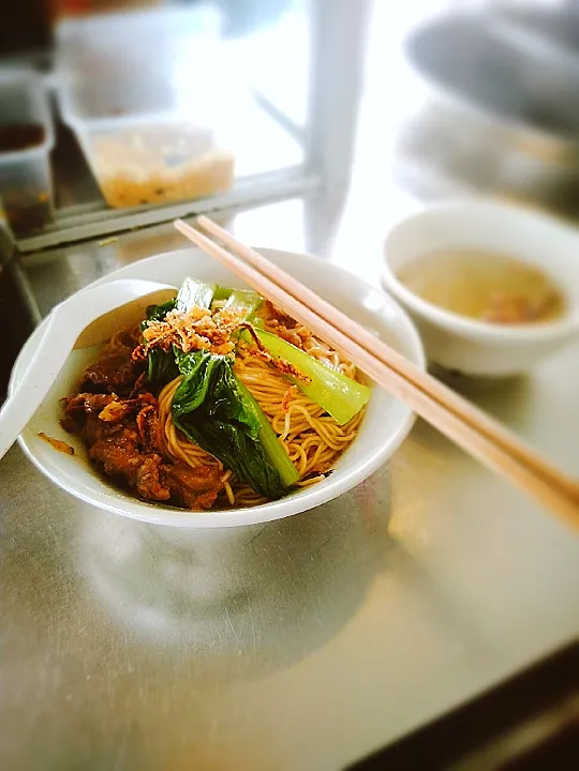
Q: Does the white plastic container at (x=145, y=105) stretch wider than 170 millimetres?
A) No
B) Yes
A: A
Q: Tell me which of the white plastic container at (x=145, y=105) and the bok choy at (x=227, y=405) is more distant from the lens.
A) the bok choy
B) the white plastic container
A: B
